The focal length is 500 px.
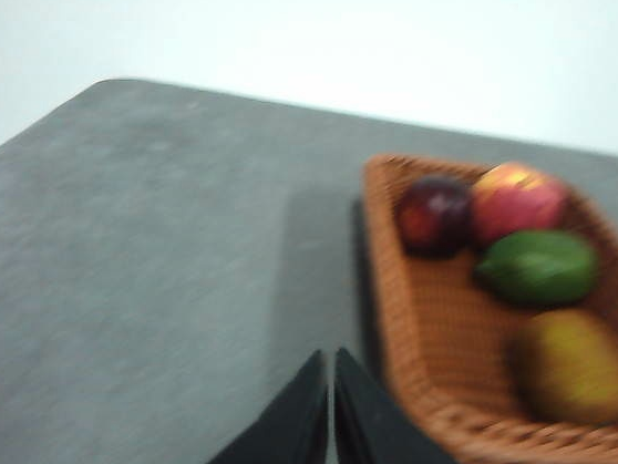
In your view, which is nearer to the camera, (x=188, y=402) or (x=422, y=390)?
(x=422, y=390)

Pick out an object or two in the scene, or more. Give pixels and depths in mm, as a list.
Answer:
- desk (157, 287): 343 mm
- yellow-brown fruit (575, 367): 258 mm
- wicker basket (435, 342): 321 mm

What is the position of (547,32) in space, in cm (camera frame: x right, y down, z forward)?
(31.4, -26.3, 65.9)

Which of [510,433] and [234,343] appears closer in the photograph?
[510,433]

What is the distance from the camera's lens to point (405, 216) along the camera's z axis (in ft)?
1.28

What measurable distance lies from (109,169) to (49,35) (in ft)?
1.04

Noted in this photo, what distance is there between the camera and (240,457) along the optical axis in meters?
0.08

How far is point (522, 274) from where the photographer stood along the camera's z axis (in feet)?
1.12

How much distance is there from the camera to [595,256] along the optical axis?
37.3cm

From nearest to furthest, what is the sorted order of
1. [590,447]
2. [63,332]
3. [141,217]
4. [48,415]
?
[590,447]
[48,415]
[63,332]
[141,217]

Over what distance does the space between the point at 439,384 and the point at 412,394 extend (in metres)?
0.08

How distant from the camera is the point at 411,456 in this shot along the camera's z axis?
75 millimetres

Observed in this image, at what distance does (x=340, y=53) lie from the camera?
0.68m

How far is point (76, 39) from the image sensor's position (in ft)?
2.23

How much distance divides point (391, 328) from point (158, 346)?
139 mm

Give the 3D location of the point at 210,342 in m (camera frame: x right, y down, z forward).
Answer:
(-0.059, 0.067, 0.306)

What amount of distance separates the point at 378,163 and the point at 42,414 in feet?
0.99

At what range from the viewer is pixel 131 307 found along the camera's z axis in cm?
32.3
